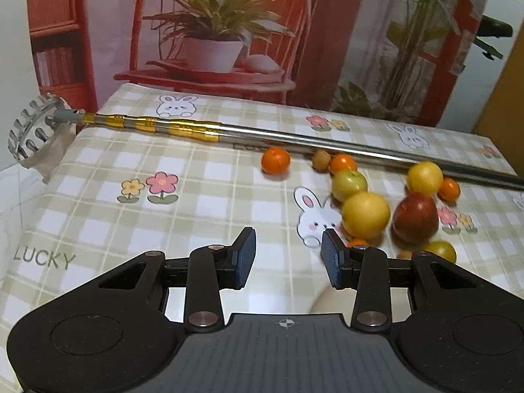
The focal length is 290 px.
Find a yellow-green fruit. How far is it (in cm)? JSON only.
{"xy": [346, 183], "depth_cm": 35.0}
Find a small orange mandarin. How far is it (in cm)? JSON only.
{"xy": [276, 158], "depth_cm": 37.6}
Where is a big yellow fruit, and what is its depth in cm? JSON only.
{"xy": [366, 212], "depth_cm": 30.5}
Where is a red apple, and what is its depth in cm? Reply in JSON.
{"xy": [415, 224], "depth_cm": 31.0}
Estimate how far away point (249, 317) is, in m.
0.061
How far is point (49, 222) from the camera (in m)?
0.248
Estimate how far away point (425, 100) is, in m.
0.789
